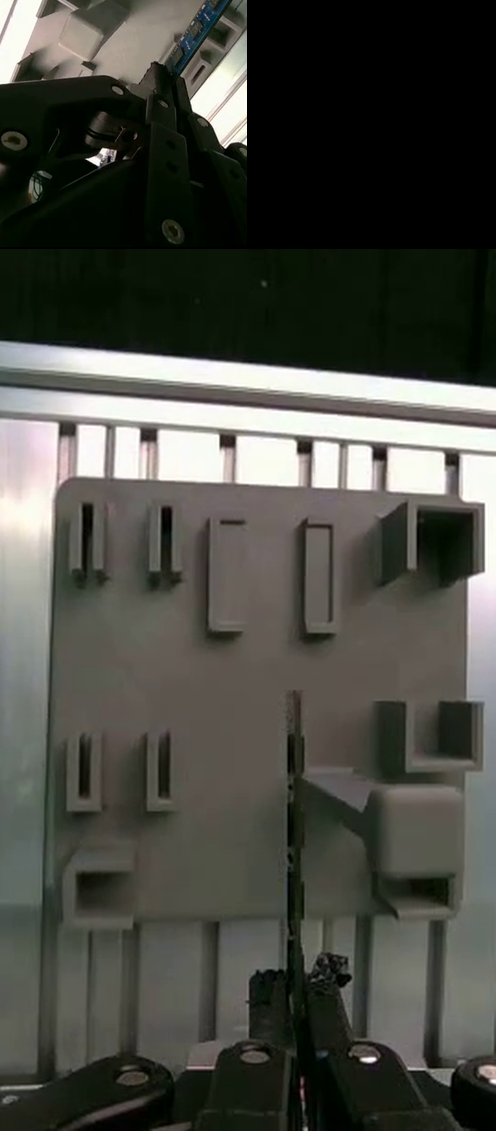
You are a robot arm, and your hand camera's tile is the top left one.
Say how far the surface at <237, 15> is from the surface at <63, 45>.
Straight-line distance, the surface at <237, 15> to the surface at <63, 45>: 20.8 cm.
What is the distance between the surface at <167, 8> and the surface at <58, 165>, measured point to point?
In the real scene, the surface at <167, 8> and the surface at <58, 165> are separated by 27.1 cm, point to point.
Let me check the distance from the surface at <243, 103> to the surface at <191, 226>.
distance from the surface at <243, 103> to the surface at <191, 226> is roughly 33.4 cm
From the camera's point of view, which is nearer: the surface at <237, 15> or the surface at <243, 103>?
The surface at <237, 15> and the surface at <243, 103> differ in depth, and the closer of them is the surface at <237, 15>.
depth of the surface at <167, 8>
The z-distance from the camera to the surface at <167, 8> is 32.7 cm.
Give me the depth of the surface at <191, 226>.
The photo places the surface at <191, 226> at a depth of 7.1 cm.
